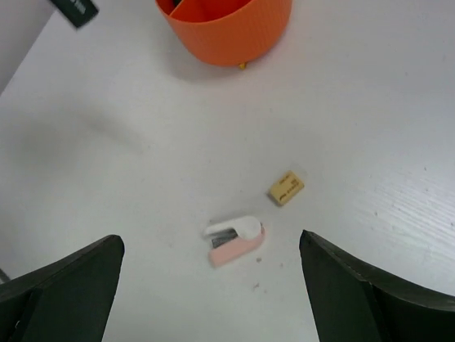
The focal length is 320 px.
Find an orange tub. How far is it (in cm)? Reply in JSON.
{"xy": [223, 32], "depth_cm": 33.3}
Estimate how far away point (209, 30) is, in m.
0.330
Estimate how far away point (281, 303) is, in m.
0.325
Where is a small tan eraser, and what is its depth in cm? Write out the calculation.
Pixel: (290, 184)
Opposite edges: (273, 199), (297, 177)
Size in the image = √((297 - 273)² + (199 - 177)²) = 33 px
True size ≈ 3.4 cm
Depth = focal length × true size / size in the image = 320 × 3.4 / 33 = 33.0 cm
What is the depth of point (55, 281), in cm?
9.1
